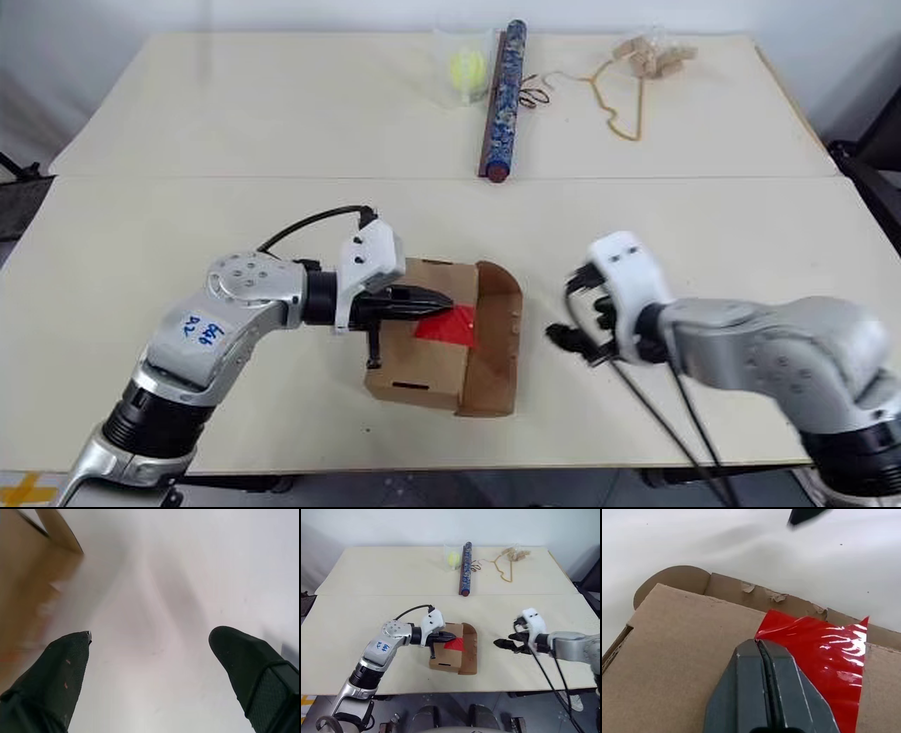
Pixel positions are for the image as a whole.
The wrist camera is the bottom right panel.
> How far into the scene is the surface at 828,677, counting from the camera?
3.7 in, roughly.
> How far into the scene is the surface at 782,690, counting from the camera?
2.5 in, roughly.
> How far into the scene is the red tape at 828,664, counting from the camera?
3.8 in, roughly.
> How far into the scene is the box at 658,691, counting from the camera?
3.5 in, roughly.
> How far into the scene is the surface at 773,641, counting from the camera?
4.1 in, roughly.
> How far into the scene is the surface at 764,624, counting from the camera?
4.3 in, roughly.
